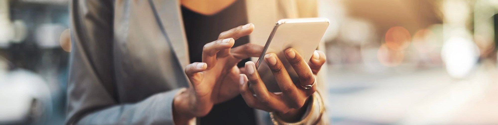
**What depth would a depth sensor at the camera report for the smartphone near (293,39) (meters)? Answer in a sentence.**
From the look of it, the smartphone near (293,39) is 0.585 m from the camera.

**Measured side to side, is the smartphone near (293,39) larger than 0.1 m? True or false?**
false

